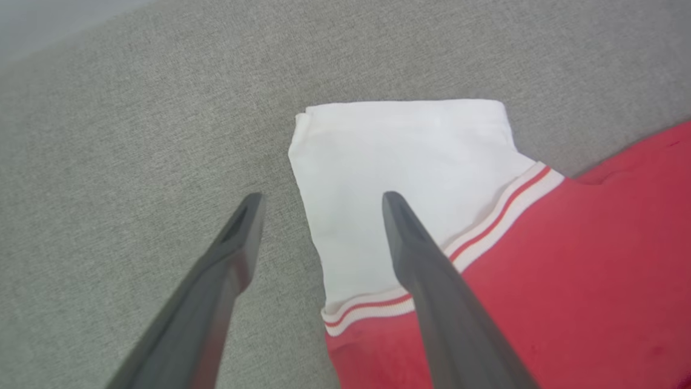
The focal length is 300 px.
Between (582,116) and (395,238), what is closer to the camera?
(395,238)

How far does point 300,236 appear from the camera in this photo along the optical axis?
0.579 ft

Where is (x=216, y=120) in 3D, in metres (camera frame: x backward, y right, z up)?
(-0.182, -0.082, 0.047)

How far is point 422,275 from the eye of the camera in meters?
0.075

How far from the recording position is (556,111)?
0.672ft

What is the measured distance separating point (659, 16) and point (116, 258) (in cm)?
44.7

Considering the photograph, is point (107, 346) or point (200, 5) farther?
point (200, 5)

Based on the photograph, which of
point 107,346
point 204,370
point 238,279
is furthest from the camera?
point 107,346

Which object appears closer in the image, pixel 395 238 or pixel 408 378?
pixel 395 238

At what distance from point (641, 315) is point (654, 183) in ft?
0.308

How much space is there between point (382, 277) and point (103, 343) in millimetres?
163

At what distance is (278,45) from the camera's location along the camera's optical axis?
19.3 centimetres

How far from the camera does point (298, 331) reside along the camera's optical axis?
0.171m

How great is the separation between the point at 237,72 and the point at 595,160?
25.2cm

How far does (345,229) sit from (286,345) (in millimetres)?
74

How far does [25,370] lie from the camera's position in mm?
154

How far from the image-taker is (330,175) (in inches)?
7.02

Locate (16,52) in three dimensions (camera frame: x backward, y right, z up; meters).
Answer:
(-0.182, -0.232, 0.099)

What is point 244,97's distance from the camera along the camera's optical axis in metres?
0.186

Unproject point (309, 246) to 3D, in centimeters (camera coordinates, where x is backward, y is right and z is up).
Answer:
(-17.6, -2.1, -3.1)

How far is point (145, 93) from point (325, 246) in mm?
153

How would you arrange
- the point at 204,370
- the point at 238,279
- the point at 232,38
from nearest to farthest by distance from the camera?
1. the point at 204,370
2. the point at 238,279
3. the point at 232,38

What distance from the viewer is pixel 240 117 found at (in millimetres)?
183
